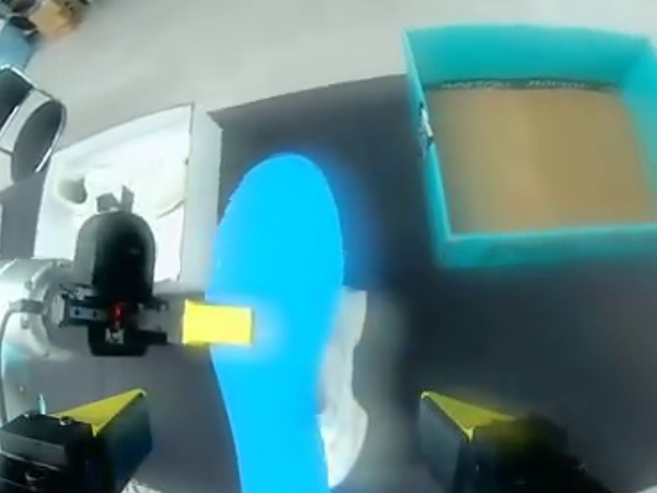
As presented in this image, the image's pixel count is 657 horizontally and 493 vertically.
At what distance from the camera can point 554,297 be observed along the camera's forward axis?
45.6 centimetres

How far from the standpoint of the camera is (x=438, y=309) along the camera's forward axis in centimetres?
49.2

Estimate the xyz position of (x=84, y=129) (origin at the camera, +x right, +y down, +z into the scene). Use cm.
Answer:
(-143.8, -72.3, 183.9)

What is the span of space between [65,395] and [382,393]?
0.648 m

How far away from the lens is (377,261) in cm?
52.5

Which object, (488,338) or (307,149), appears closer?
(488,338)

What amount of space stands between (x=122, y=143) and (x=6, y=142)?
120.6cm

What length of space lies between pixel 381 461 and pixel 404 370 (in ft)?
0.443

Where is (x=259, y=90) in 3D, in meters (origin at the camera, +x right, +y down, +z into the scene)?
(-0.298, -0.710, 1.585)

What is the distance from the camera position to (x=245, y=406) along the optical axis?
0.210m

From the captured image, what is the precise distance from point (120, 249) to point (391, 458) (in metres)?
0.433

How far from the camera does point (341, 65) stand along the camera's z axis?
4.989 ft

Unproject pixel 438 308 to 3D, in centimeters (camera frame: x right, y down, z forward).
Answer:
(15.0, 8.2, 49.2)

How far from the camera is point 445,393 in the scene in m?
0.464

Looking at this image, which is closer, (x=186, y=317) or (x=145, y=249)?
(x=186, y=317)

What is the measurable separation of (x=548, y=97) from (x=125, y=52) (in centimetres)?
236.8

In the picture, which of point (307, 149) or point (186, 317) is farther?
point (307, 149)

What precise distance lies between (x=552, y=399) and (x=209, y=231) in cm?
57.1

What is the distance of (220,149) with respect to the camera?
622 millimetres

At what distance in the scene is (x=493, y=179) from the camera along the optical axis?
1.646 ft

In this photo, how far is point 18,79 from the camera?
3.298 feet

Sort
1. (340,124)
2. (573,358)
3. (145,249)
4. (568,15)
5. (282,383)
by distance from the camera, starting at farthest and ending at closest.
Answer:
(568,15) > (340,124) > (573,358) > (145,249) > (282,383)

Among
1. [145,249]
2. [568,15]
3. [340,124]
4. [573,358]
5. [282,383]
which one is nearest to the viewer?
[282,383]
